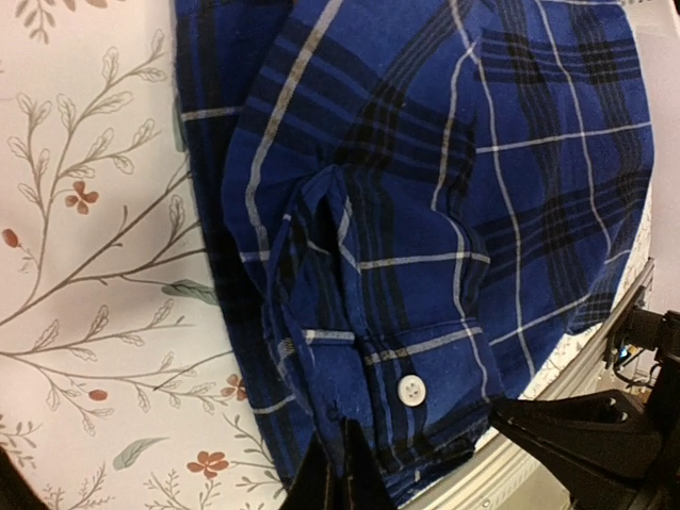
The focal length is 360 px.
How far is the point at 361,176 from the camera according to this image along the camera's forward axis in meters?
0.150

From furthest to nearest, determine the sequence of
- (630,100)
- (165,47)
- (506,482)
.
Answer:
(506,482), (630,100), (165,47)

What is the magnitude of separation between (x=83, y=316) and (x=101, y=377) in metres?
0.027

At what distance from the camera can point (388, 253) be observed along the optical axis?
0.152 meters

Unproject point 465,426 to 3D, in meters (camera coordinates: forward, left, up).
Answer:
(0.142, -0.055, -0.076)

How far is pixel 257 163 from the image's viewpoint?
0.403ft

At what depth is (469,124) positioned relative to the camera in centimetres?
18.3

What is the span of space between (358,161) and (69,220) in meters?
0.117

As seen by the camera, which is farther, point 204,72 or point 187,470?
point 187,470

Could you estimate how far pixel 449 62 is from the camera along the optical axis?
0.157m

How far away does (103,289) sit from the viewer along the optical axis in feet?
0.385

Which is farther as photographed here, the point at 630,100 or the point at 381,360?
the point at 630,100

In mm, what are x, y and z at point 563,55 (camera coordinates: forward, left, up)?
(230, -185, 164)

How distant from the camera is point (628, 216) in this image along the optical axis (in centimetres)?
25.8

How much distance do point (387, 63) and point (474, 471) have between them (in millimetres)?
333

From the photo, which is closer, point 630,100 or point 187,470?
point 187,470

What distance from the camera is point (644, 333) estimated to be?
42.7cm

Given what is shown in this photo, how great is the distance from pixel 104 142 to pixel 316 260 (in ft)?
0.299

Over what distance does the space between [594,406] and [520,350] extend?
88 millimetres

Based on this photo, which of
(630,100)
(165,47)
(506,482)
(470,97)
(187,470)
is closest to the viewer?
(165,47)

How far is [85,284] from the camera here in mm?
113

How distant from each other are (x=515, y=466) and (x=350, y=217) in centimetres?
36.9

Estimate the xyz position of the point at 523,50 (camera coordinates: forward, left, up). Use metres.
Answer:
(0.212, -0.134, 0.148)
